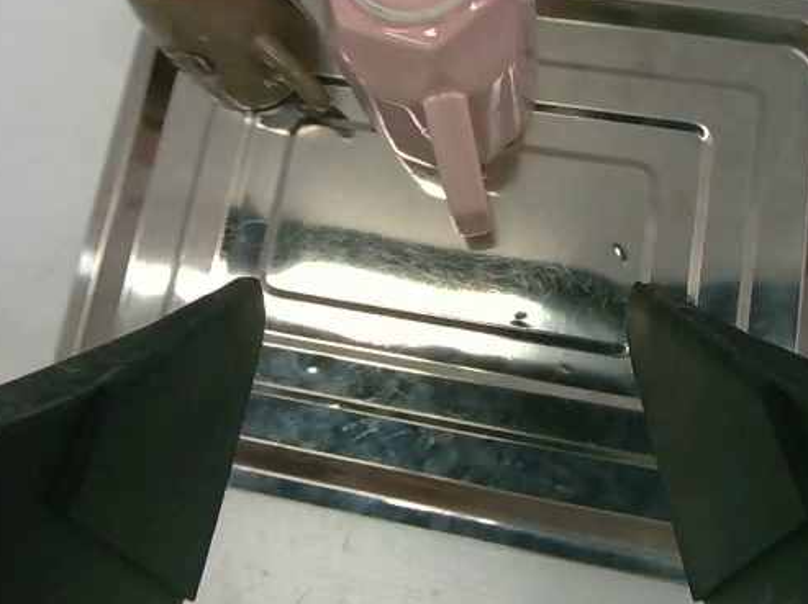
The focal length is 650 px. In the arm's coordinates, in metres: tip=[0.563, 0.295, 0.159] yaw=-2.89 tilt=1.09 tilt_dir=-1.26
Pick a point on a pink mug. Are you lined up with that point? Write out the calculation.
Pink mug: pixel (428, 4)
Where the gripper would land if lowered vertically: (483, 326)
Error right in the image ≈ -0.010 m
Error up in the image ≈ 0.094 m
Image right, in the arm's axes = (cos(yaw), sin(yaw)) = (cos(-2.89), sin(-2.89)) = (-0.969, -0.249)
Image up, in the arm's axes = (-sin(yaw), cos(yaw)) = (0.249, -0.969)
Move = error right · image right + error up · image up = -0.010 · (-0.969, -0.249) + 0.094 · (0.249, -0.969) = (0.033, -0.089) m
Target = tip + move = (0.563, 0.295) + (0.033, -0.089) = (0.596, 0.206) m
Length of the move = √(0.033² + (-0.089)²) = 0.095 m
Lined up (within 0.02 m)? 0.095 ≥ 0.02, so no
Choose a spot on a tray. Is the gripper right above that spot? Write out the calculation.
Tray: pixel (756, 153)
Where the gripper would land if lowered vertically: (483, 326)
Error right in the image ≈ 0.125 m
Error up in the image ≈ 0.078 m
Image right, in the arm's axes = (cos(yaw), sin(yaw)) = (cos(-2.89), sin(-2.89)) = (-0.969, -0.249)
Image up, in the arm's axes = (-sin(yaw), cos(yaw)) = (0.249, -0.969)
Move = error right · image right + error up · image up = 0.125 · (-0.969, -0.249) + 0.078 · (0.249, -0.969) = (-0.102, -0.107) m
Target = tip + move = (0.563, 0.295) + (-0.102, -0.107) = (0.461, 0.188) m
Length of the move = √((-0.102)² + (-0.107)²) = 0.148 m
Lined up (within 0.02 m)? 0.148 ≥ 0.02, so no
